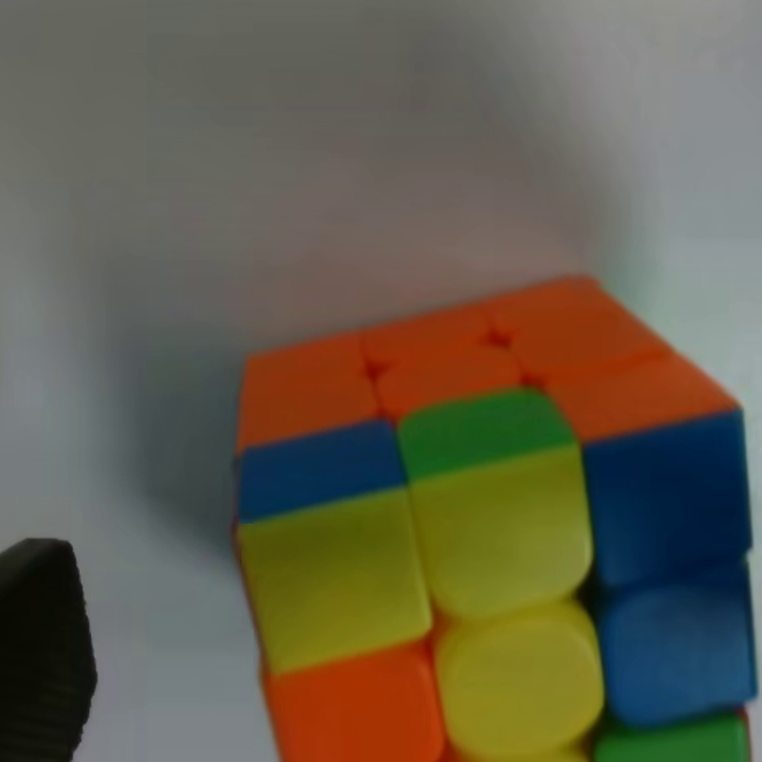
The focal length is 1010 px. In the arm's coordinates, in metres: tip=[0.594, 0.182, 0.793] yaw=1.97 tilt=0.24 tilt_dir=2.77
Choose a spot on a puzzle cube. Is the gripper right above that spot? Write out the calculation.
Puzzle cube: pixel (492, 529)
Where the gripper would land: (501, 601)
Error right in the image ≈ -0.002 m
Error up in the image ≈ 0.013 m
Image right, in the arm's axes = (cos(yaw), sin(yaw)) = (cos(1.97), sin(1.97)) = (-0.389, 0.921)
Image up, in the arm's axes = (-sin(yaw), cos(yaw)) = (-0.921, -0.389)
Move = error right × image right + error up × image up = -0.002 × (-0.389, 0.921) + 0.013 × (-0.921, -0.389) = (-0.011, -0.007) m
Target = tip + move = (0.594, 0.182) + (-0.011, -0.007) = (0.583, 0.175) m
Distance to move = √((-0.011)² + (-0.007)²) = 0.013 m
Lined up (within 0.02 m)? 0.013 < 0.02, so yes
